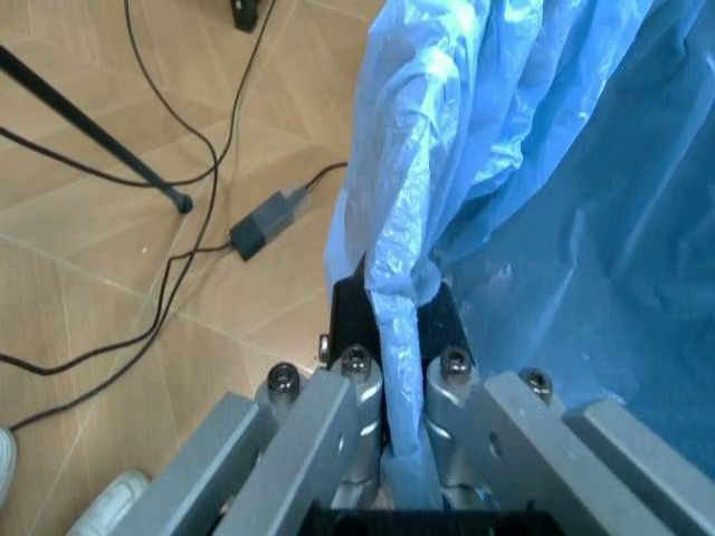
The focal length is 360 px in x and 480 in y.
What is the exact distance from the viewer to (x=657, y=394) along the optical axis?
196mm

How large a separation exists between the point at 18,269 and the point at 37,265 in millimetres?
32

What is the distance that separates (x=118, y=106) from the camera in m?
0.861

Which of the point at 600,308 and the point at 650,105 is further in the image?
the point at 600,308

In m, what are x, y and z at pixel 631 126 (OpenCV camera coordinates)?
(0.145, -0.056, 0.192)

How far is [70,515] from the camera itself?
0.563 meters

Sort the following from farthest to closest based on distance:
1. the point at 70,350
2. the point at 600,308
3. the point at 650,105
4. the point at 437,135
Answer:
the point at 70,350
the point at 600,308
the point at 650,105
the point at 437,135

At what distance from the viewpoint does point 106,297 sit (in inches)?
27.12

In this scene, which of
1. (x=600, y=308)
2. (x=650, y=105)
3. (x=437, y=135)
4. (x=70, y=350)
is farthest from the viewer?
(x=70, y=350)

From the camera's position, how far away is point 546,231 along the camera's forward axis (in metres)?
0.217

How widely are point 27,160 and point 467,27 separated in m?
1.029

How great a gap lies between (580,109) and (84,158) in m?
0.967

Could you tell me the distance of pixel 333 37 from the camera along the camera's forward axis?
38.90 inches

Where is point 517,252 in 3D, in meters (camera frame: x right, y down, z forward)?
(0.099, -0.007, 0.223)

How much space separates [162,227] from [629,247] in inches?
30.87

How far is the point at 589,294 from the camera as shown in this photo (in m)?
0.214

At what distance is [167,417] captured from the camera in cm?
61.9

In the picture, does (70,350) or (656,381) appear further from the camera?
(70,350)

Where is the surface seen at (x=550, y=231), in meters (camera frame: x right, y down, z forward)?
(0.116, -0.016, 0.217)

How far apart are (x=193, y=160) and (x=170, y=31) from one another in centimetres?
35.5

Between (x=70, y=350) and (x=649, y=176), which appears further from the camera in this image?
(x=70, y=350)

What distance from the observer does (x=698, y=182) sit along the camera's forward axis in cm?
18.3

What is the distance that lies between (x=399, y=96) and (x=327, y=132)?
794 mm
